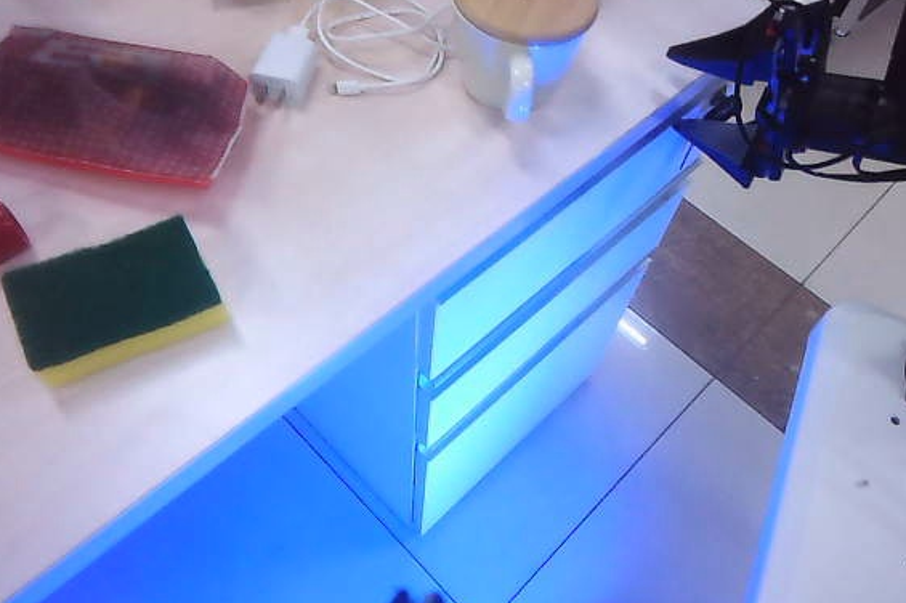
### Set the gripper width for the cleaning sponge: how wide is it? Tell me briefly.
About 2.8 in, judging by the image.

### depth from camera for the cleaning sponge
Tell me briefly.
16.1 in, roughly.

